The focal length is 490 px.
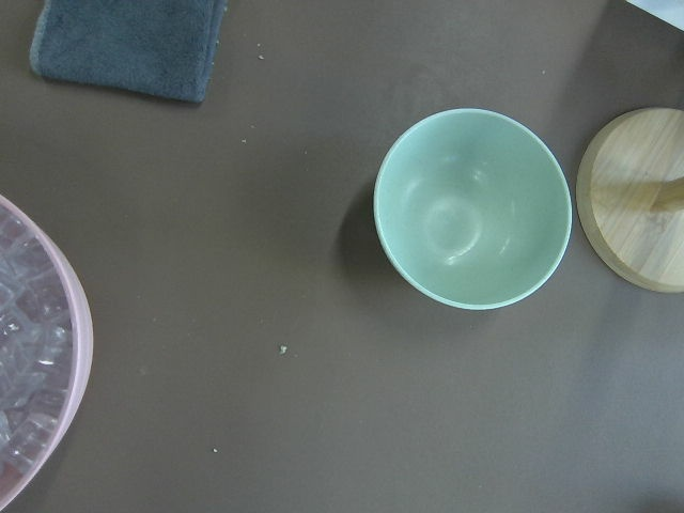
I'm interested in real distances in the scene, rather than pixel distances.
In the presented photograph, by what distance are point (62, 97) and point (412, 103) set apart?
10.23 inches

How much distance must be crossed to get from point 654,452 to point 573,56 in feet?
1.053

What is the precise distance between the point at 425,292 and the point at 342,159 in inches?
4.99

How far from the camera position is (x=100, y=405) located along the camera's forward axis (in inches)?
13.30

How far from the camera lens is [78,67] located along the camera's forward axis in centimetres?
35.2

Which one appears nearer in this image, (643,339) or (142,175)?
(142,175)

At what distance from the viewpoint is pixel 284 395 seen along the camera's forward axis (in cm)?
35.1

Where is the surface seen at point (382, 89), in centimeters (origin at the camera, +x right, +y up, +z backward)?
(3.0, 13.0, -38.6)

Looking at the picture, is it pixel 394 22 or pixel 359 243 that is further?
pixel 394 22

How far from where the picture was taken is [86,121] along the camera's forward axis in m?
0.359

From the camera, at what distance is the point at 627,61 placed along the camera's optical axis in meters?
0.413

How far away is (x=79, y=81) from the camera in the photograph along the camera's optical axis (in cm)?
35.4

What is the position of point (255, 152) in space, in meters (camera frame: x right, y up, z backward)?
(-0.065, 0.077, -0.369)

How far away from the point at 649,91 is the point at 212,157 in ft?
1.187

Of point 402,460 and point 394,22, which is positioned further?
point 394,22

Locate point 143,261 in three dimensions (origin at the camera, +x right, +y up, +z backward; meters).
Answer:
(-0.142, -0.004, -0.352)

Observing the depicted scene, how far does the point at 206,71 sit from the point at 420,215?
0.190 m

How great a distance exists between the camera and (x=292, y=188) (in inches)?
14.54

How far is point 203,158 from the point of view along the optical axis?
36.5cm

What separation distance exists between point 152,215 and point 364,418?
212 mm

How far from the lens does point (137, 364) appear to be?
0.343 metres
